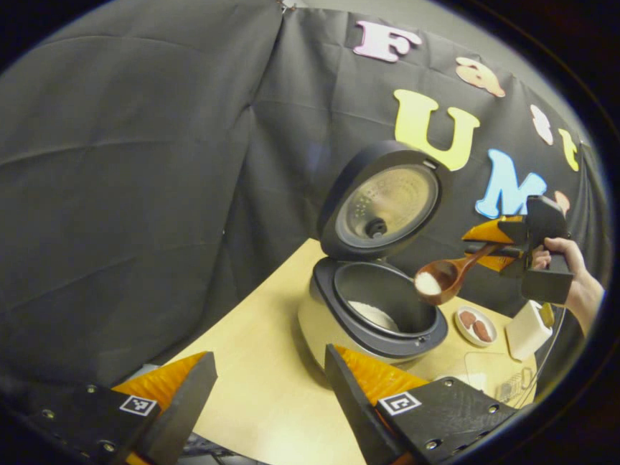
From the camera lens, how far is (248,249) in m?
1.026

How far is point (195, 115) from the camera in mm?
578

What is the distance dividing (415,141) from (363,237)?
573mm

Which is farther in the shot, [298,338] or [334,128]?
[334,128]

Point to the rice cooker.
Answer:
(366, 317)

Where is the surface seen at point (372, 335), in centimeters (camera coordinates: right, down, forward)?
(9.3, 16.1, 28.6)

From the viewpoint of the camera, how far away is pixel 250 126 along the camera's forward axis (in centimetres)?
80.5

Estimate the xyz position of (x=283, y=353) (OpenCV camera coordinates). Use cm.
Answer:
(-4.1, 25.2, 36.7)

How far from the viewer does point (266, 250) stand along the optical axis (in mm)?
1002

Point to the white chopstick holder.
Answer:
(527, 329)

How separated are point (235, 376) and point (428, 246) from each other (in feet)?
2.746

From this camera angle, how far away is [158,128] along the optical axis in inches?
19.23

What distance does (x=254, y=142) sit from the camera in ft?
2.742

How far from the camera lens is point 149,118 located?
1.464 feet

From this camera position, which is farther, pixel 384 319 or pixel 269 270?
pixel 269 270

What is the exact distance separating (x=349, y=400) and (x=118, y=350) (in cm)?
89.7

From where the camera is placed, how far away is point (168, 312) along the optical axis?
0.706m

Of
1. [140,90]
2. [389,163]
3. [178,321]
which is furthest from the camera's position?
[178,321]

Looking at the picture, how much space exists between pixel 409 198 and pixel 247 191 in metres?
0.676

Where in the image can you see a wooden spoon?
(441, 274)
